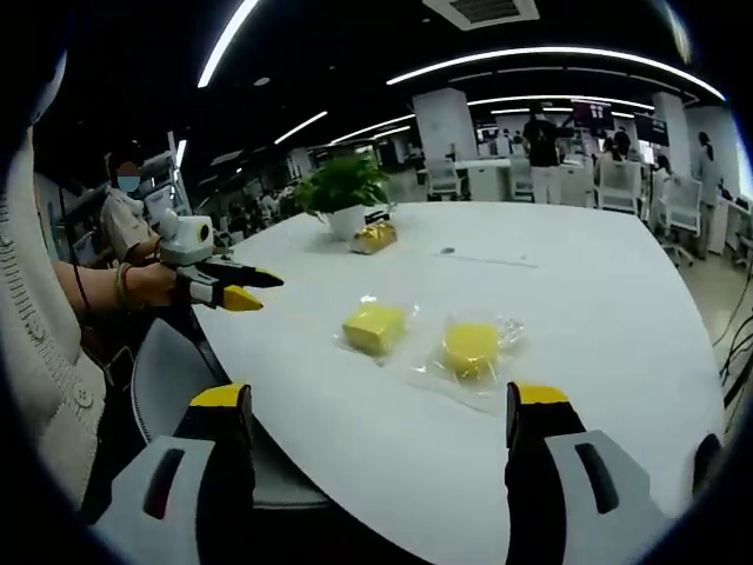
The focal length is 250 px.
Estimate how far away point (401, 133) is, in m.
5.323
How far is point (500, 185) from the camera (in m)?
2.812
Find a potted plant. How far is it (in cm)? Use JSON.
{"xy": [344, 185], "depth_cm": 85.6}
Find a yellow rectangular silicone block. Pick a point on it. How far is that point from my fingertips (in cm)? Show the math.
Where the fingertips would meet: at (399, 380), depth ≈ 12.8 cm
Yellow rectangular silicone block: at (374, 328), depth ≈ 38.2 cm
Ahead = object depth - fingertip depth = 38.2 - 12.8 = 25.4 cm
Right of the fingertips ≈ -1.7 cm
Down from the fingertips ≈ 2.2 cm
Distance = √(ahead² + right² + down²) = √(25.4² + (-1.7)² + 2.2²) = 25.6 cm
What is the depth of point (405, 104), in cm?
492.7
